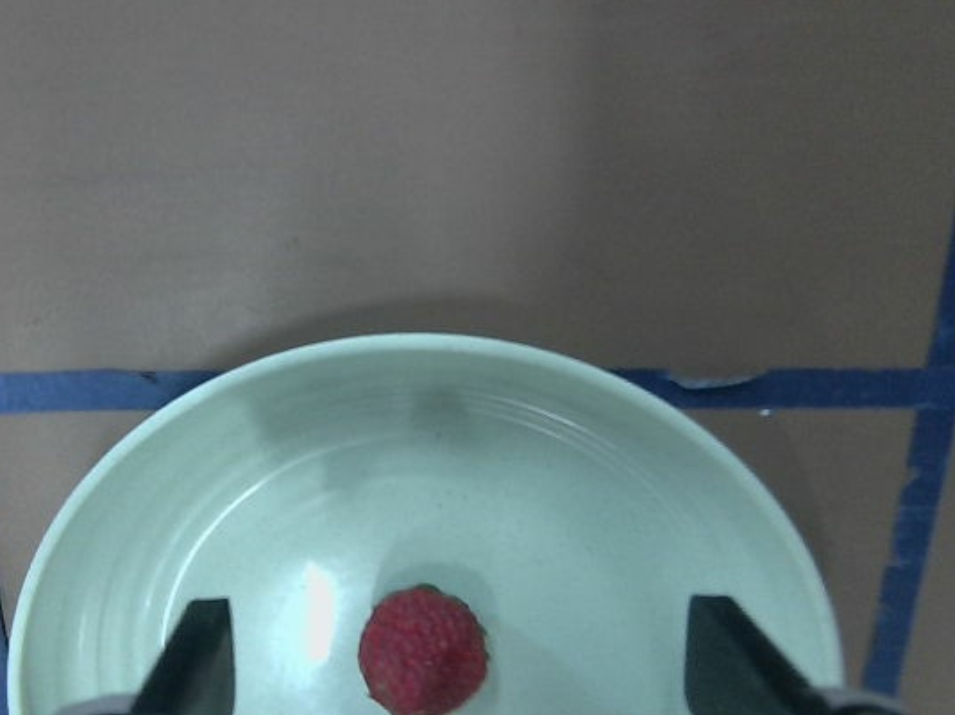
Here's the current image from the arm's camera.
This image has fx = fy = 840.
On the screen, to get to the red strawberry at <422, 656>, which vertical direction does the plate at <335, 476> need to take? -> Down
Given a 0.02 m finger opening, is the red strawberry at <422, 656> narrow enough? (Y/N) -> N
